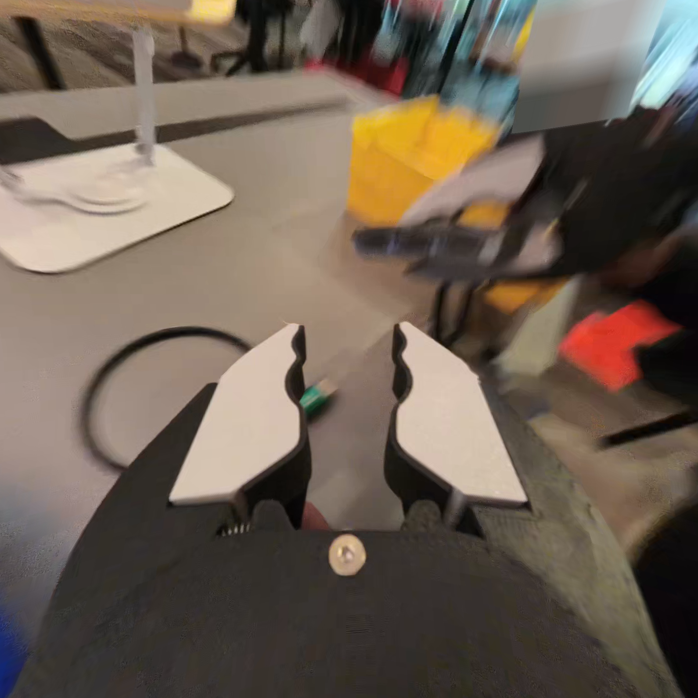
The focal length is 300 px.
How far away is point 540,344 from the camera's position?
337mm

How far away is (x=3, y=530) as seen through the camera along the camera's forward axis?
165 mm

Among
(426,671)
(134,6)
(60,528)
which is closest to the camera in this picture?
(426,671)

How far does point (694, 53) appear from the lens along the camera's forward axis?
3125mm

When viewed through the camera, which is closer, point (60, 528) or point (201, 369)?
point (60, 528)

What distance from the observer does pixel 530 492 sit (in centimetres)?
6.2

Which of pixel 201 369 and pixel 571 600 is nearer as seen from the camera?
pixel 571 600

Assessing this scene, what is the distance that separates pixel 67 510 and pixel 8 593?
0.039 m

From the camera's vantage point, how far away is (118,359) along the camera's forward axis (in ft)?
0.756

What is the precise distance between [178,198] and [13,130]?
0.226m

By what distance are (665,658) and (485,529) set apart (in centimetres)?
24.6

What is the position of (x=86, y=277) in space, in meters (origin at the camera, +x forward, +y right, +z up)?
(0.267, -0.236, 0.065)

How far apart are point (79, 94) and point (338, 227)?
44.7cm

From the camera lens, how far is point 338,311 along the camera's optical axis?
0.305 meters

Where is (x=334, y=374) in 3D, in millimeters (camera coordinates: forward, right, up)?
(262, -12, -22)

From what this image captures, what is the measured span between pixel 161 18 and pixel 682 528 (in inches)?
22.82

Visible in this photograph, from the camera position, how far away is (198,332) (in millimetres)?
258

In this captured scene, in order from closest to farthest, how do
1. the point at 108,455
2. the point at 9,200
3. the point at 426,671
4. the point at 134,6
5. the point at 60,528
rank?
the point at 426,671, the point at 60,528, the point at 108,455, the point at 134,6, the point at 9,200

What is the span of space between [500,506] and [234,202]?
0.420 m

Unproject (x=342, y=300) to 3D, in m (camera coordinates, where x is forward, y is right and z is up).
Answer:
(0.316, -0.006, 0.053)

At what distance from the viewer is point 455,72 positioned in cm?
395.4

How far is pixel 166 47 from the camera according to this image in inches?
99.91
